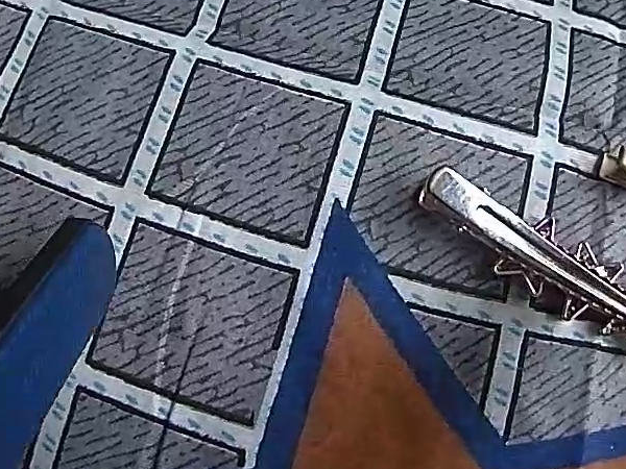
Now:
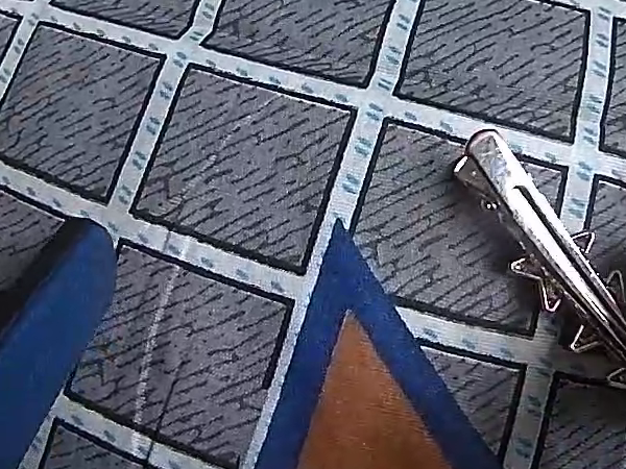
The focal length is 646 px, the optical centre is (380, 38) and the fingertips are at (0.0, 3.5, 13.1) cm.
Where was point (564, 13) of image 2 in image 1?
[529, 23]
